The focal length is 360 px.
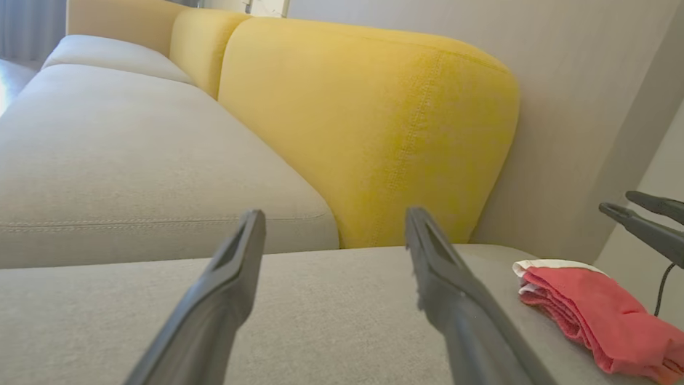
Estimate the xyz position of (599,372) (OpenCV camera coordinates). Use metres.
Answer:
(0.244, 0.171, 0.334)

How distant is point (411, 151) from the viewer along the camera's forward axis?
60.3cm

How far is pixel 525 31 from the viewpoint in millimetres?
743

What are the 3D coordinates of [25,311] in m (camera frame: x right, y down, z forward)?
(-0.220, 0.083, 0.234)

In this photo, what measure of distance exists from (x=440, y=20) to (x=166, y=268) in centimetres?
90.5

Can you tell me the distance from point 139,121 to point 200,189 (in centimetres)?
29.8

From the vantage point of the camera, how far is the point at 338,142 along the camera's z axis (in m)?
0.72

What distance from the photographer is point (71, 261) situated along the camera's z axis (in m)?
0.40

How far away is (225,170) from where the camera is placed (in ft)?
1.99

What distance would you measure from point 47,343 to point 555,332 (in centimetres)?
44.9

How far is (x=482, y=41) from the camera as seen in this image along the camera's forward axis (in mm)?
828

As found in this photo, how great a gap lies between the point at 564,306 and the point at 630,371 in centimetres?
7.5

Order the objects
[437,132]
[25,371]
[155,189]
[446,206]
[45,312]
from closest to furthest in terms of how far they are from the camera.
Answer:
1. [25,371]
2. [45,312]
3. [155,189]
4. [437,132]
5. [446,206]

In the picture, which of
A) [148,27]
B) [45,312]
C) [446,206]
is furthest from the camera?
[148,27]

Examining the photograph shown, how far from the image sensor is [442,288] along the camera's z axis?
0.08m

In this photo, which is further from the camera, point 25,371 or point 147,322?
point 147,322

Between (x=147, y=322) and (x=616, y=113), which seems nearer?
(x=147, y=322)

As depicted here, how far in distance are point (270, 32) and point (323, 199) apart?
656 millimetres

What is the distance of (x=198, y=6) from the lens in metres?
3.05

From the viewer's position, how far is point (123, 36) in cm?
223.1

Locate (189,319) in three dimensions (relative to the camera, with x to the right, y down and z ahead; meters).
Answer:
(-0.029, 0.024, 0.067)

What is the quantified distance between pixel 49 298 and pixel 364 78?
0.57m

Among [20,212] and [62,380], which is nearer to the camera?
[62,380]
